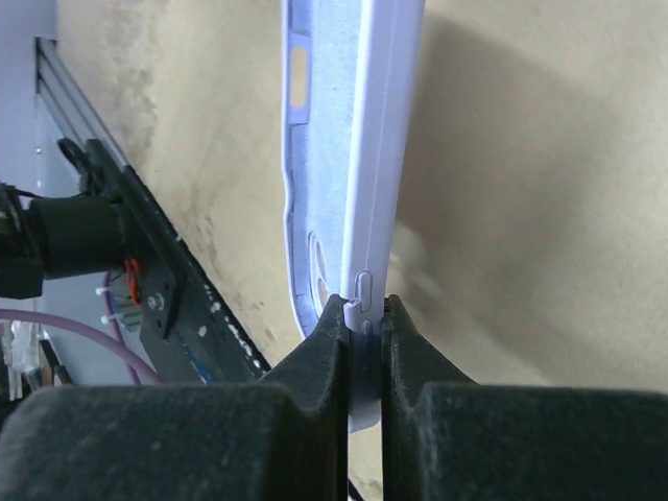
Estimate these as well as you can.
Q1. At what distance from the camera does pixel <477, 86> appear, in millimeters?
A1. about 147 millimeters

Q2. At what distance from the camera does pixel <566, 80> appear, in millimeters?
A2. about 125 millimeters

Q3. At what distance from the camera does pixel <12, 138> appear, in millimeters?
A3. about 583 millimeters

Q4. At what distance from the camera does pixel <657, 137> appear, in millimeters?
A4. about 110 millimeters

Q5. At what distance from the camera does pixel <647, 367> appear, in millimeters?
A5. about 119 millimeters

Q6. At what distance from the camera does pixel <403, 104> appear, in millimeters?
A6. about 89 millimeters

